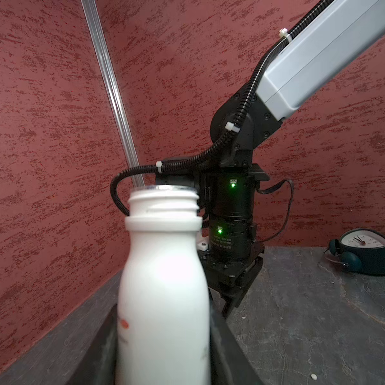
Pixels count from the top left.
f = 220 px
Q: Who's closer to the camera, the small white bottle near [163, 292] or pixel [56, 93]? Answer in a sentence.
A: Looking at the small white bottle near [163, 292] and pixel [56, 93], the camera sits closer to the small white bottle near [163, 292].
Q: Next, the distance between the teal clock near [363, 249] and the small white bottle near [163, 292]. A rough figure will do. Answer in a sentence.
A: The Euclidean distance from the teal clock near [363, 249] to the small white bottle near [163, 292] measures 0.53 metres.
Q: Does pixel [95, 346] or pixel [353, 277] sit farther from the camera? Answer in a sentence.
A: Of the two, pixel [95, 346] and pixel [353, 277], the farther is pixel [353, 277].
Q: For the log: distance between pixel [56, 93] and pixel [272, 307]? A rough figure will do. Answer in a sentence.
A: The distance separating pixel [56, 93] and pixel [272, 307] is roughly 0.75 metres.
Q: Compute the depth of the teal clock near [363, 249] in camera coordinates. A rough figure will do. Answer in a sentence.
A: The distance between the lens and the teal clock near [363, 249] is 0.47 metres.
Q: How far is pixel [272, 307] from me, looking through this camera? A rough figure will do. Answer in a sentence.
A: The camera sees pixel [272, 307] at a depth of 0.44 metres.
